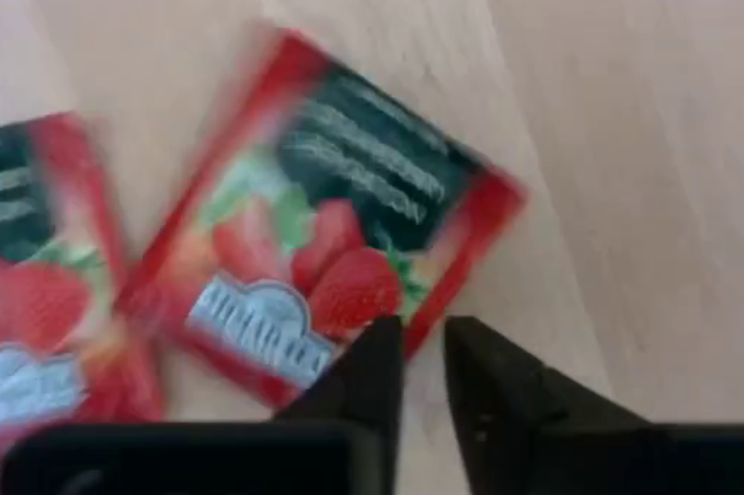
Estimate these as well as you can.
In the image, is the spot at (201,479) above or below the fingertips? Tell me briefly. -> In the image, the spot at (201,479) is below the fingertips.
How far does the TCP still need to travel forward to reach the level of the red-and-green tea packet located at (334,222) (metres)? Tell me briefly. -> Approx. 0.006 metres.
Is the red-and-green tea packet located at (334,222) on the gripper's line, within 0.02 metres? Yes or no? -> no
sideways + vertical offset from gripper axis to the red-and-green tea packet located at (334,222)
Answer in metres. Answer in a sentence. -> You'd move 0.020 metres to the left and 0.022 metres up.
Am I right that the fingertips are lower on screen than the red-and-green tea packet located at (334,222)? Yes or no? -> Yes.
